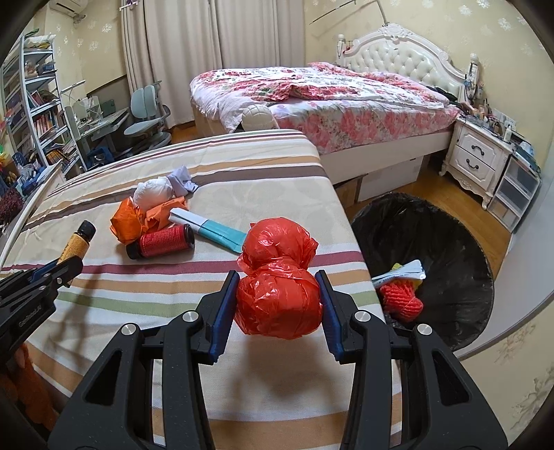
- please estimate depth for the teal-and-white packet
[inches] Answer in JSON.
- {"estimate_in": 7.6}
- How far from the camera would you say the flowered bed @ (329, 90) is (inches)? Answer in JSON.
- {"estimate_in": 28.7}
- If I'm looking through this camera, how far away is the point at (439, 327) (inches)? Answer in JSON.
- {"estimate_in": 8.6}
